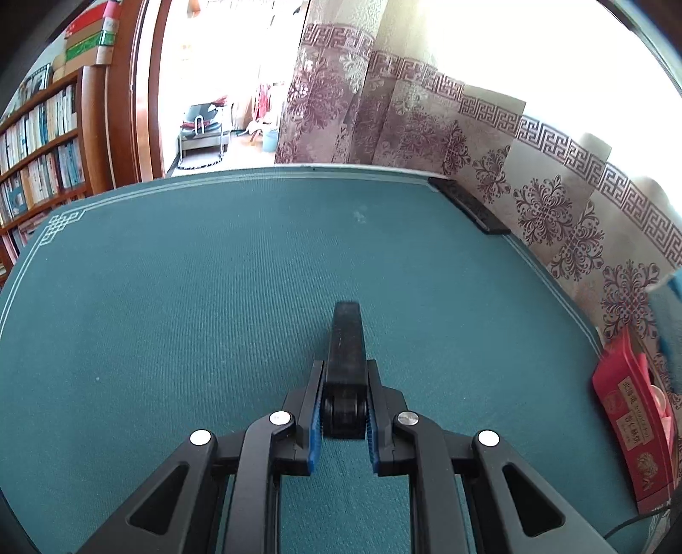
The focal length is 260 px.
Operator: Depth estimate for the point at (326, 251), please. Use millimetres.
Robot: The camera is 242 mm from the point at (326, 251).
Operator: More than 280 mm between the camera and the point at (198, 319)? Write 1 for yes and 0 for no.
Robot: 0
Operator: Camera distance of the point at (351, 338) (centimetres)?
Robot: It's 12.4 cm away.
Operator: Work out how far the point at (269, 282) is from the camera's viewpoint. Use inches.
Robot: Estimated at 8.0 in.
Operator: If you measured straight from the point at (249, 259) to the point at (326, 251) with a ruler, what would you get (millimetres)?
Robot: I get 71 mm.
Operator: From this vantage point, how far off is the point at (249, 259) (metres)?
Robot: 0.215 m from the camera.
